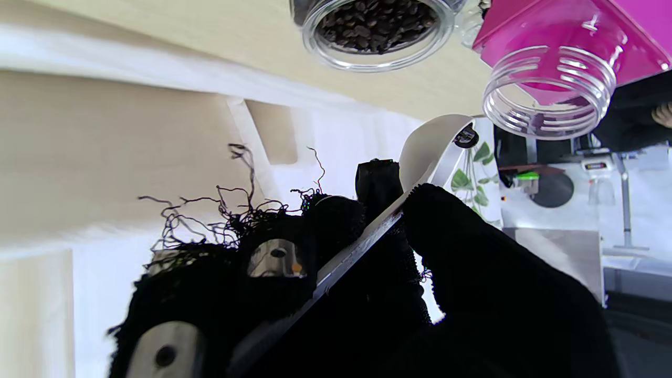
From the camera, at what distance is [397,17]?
0.190 m

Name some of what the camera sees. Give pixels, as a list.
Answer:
- glass jar (375, 32)

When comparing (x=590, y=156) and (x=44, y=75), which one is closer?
(x=44, y=75)

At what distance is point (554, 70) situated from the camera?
0.113 m

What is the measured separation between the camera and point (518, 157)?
2.442m

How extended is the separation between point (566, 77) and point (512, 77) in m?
0.019

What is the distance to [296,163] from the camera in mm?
547

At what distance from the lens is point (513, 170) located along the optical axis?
2.453 metres

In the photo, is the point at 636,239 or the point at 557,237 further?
the point at 557,237

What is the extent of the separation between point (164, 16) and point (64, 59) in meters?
0.130

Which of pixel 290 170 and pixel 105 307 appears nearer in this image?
pixel 105 307

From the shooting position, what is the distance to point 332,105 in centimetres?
63.7

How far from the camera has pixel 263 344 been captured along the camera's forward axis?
0.200ft

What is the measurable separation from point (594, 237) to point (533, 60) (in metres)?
3.076

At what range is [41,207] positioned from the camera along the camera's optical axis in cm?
31.5

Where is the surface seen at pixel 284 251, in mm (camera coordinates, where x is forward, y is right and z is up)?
(68, -11, -15)

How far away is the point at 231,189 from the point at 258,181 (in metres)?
0.048

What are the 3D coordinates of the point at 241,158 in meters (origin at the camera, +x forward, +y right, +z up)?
(0.475, -0.148, 0.049)
